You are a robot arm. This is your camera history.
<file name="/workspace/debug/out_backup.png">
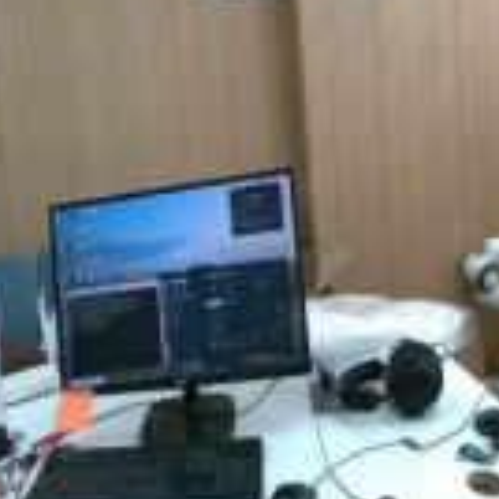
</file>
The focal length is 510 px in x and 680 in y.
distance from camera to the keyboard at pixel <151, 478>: 95.8 centimetres
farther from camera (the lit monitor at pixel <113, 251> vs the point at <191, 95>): the point at <191, 95>
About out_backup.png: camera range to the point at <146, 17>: 266.3 centimetres
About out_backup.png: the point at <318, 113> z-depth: 255.5 centimetres
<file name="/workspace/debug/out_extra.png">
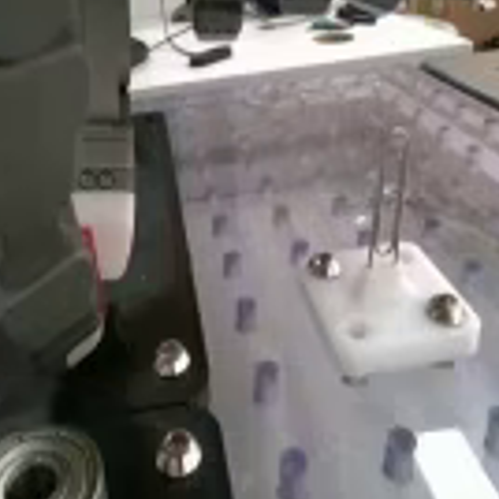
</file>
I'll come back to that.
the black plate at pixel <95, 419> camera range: 11.6 centimetres
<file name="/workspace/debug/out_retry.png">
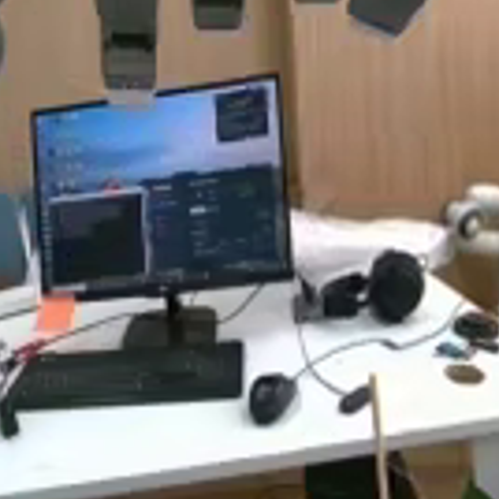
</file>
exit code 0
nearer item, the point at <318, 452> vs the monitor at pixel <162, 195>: the point at <318, 452>
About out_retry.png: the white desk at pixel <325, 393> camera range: 87.9 centimetres
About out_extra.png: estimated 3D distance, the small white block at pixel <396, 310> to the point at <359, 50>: 59.5 centimetres
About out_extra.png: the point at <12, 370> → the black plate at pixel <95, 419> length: 2.9 centimetres
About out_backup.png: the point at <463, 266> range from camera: 272.6 centimetres
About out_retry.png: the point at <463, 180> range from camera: 280.9 centimetres
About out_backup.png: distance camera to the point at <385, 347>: 119.9 centimetres
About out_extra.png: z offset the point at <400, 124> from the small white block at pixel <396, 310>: 13.5 centimetres
